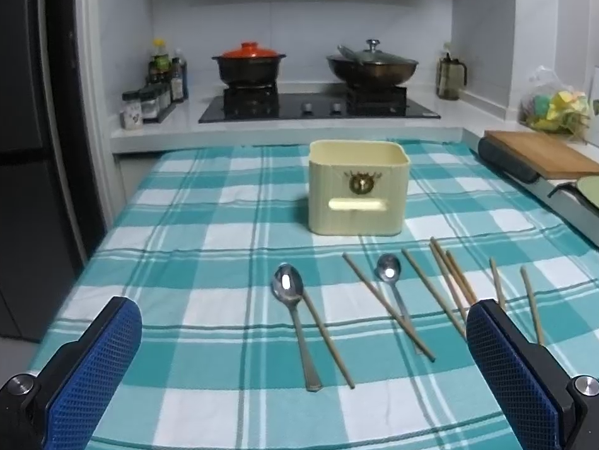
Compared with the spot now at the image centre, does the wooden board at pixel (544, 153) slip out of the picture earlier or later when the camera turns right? later
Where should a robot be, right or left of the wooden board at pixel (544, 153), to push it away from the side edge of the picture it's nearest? right
